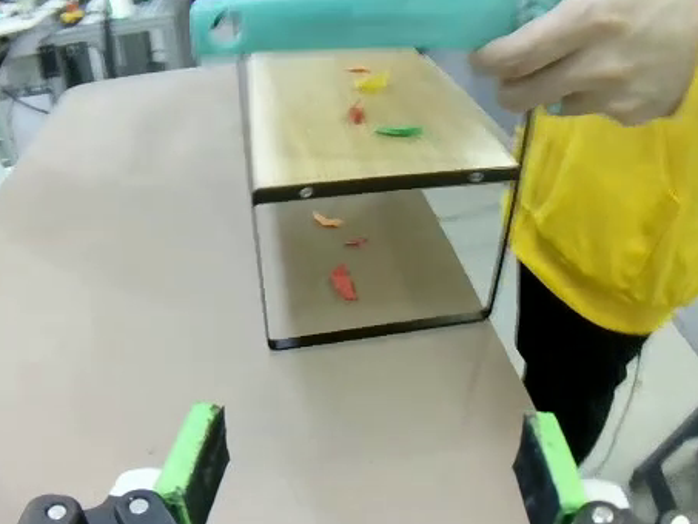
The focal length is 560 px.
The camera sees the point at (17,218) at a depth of 74.6 cm.
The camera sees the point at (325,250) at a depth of 57.9 cm.
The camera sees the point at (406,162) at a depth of 38.8 cm.
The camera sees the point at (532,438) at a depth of 12.0 cm.
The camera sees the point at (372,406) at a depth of 41.9 cm.
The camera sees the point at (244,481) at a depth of 37.9 cm.
